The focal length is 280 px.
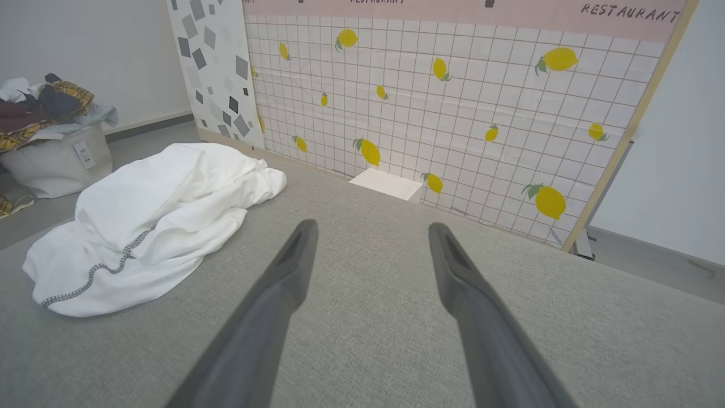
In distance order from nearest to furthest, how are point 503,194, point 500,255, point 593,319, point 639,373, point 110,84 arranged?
point 639,373 < point 593,319 < point 500,255 < point 503,194 < point 110,84

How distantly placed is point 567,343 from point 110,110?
5.527 feet

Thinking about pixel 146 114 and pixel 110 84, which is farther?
pixel 146 114

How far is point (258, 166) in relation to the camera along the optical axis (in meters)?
0.45

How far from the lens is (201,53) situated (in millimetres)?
1294

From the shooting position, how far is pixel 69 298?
25.5 centimetres

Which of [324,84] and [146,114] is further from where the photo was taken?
[146,114]

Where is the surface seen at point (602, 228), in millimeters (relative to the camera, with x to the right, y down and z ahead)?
(810, 92, 923)

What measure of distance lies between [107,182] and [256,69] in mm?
973

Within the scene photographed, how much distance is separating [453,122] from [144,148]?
5.431 ft

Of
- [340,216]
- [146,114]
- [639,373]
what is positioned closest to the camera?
[639,373]

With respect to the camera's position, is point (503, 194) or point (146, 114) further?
point (146, 114)

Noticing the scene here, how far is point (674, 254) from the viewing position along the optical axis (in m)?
0.84

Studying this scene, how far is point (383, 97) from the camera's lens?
931mm

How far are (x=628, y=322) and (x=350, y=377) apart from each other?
28.2 cm

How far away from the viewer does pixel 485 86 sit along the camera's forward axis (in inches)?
30.03

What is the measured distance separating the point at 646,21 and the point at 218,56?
1.44m

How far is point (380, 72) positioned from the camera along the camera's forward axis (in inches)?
35.36

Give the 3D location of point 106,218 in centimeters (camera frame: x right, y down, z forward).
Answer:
(-28.5, 1.9, 30.6)

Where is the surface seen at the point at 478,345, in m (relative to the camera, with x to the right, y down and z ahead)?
(0.029, 0.035, 0.068)

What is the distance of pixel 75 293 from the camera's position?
0.847 ft

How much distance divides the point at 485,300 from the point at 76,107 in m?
1.57

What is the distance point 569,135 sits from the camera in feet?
2.31
